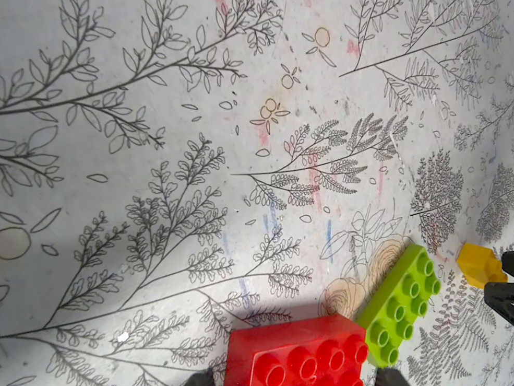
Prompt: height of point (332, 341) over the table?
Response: 0.018 meters

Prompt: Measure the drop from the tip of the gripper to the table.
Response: 0.054 meters

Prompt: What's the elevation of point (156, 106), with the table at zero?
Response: 0.000 meters

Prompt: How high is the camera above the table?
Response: 0.124 meters

